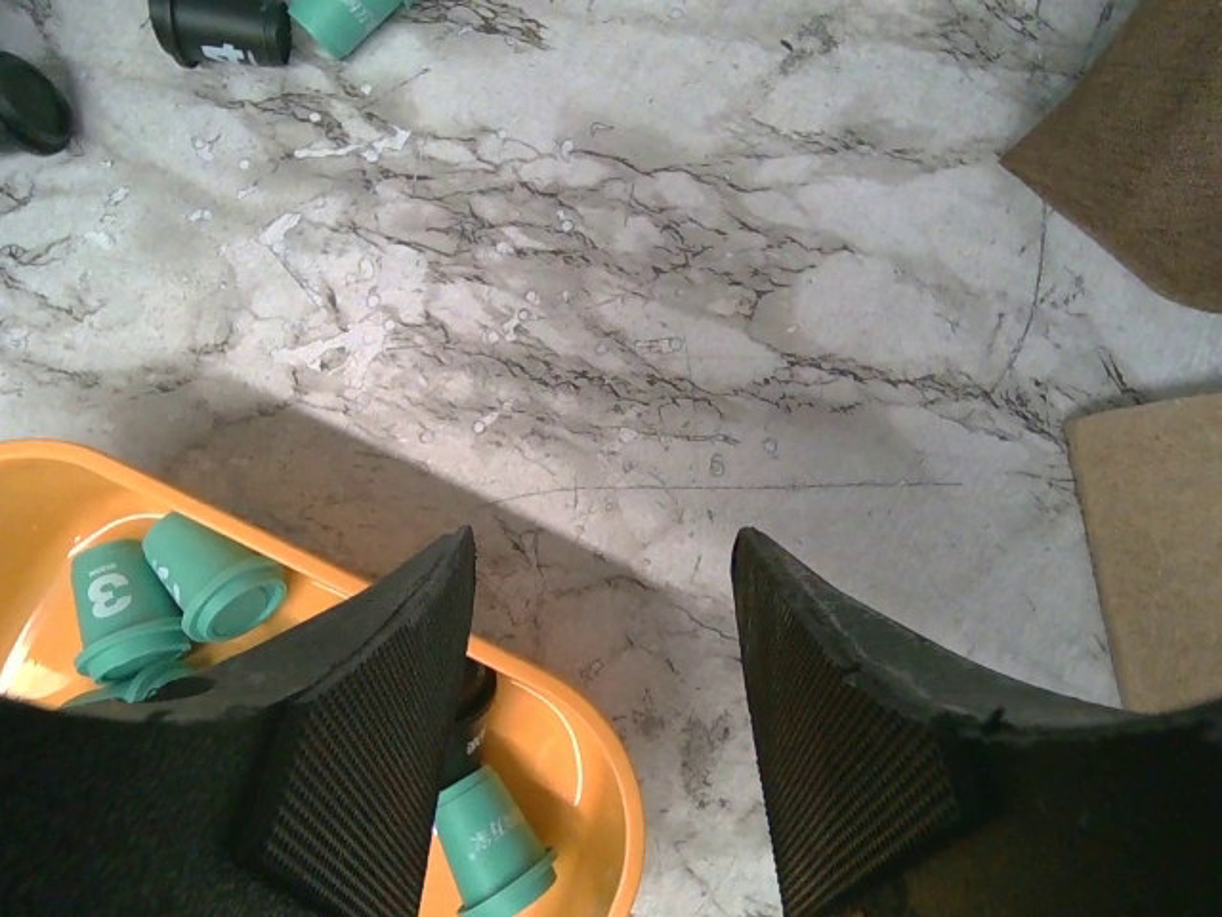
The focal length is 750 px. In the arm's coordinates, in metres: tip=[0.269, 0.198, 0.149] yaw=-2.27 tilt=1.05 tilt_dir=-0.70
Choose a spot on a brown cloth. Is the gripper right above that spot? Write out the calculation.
Brown cloth: pixel (1127, 157)
Where the gripper would land: (600, 573)
Offset right in the image ~ 0.171 m
Offset up in the image ~ 0.129 m
Image right, in the arm's axes = (cos(yaw), sin(yaw)) = (cos(-2.27), sin(-2.27)) = (-0.644, -0.765)
Image up, in the arm's axes = (-sin(yaw), cos(yaw)) = (0.765, -0.644)
Move = offset right * image right + offset up * image up = 0.171 * (-0.644, -0.765) + 0.129 * (0.765, -0.644) = (-0.011, -0.214) m
Goal = tip + move = (0.269, 0.198) + (-0.011, -0.214) = (0.258, -0.016) m
Length of the move = sqrt((-0.011)**2 + (-0.214)**2) = 0.214 m
Lined up (within 0.02 m)? 0.214 >= 0.02, so no
